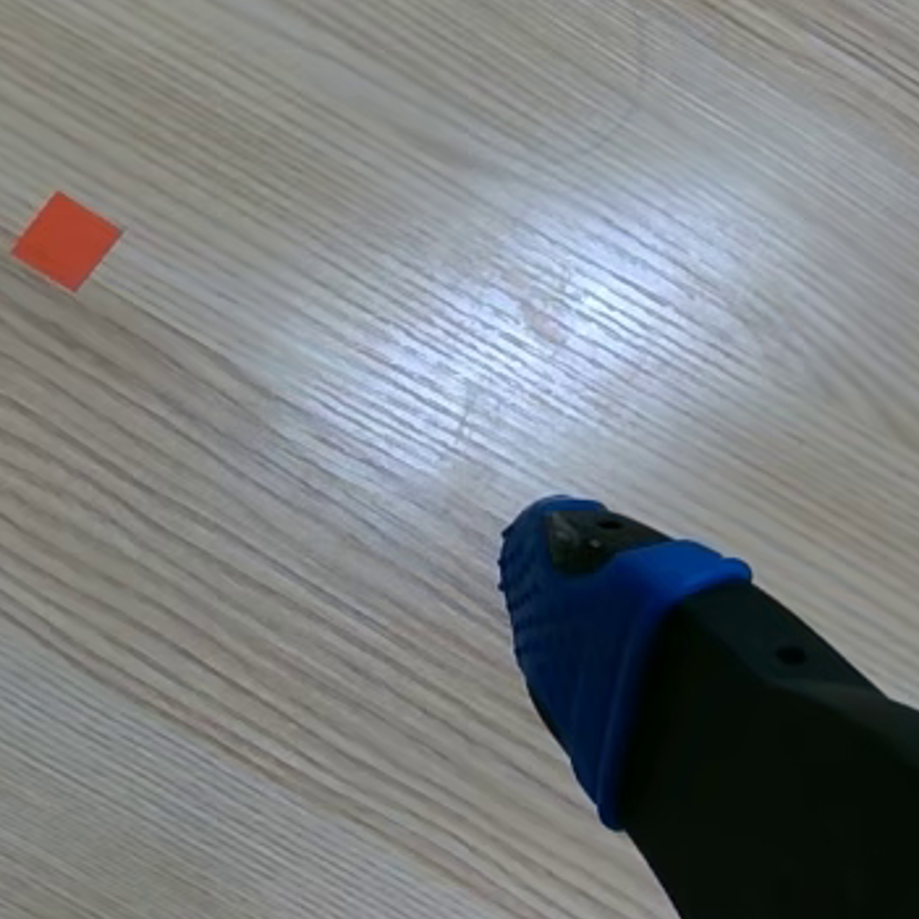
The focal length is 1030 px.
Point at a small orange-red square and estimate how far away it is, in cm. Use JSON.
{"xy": [66, 242], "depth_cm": 25.6}
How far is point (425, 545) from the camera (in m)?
0.26
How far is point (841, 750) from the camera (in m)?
0.08
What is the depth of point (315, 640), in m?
0.25
